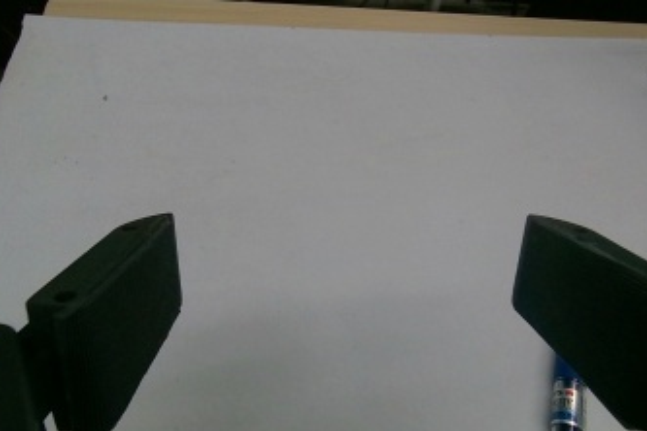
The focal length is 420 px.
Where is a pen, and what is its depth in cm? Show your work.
Pixel: (568, 408)
Endpoints: (552, 411), (582, 415)
Span in pixels = √((582 − 552)² + (415 − 411)²) = 30 px
Real span ≈ 1.2 cm
Depth = focal length × real span / span in pixels = 420 × 1.2 / 30 = 16.8 cm
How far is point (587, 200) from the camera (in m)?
0.27
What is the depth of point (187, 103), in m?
0.27
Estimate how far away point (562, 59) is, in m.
0.41
